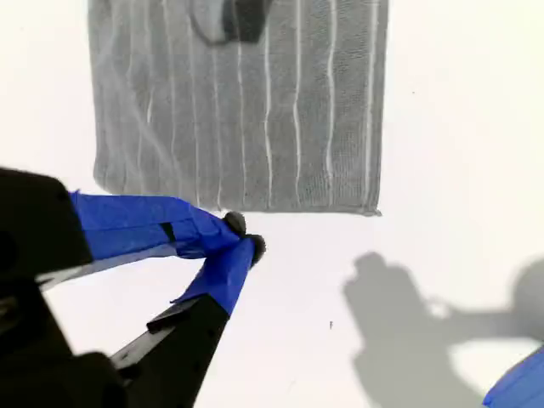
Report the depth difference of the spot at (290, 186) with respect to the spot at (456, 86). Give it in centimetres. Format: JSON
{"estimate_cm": 6.7}
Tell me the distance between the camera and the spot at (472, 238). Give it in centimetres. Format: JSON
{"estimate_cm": 20.1}
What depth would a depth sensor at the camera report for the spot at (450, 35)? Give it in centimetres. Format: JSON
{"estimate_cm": 19.7}
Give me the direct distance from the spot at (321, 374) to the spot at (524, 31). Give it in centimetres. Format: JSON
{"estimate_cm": 23.3}
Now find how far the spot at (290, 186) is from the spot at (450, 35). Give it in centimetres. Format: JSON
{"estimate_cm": 12.8}
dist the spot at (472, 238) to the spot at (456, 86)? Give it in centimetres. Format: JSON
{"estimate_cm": 7.9}
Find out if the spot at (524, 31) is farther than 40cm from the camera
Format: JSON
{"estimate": false}
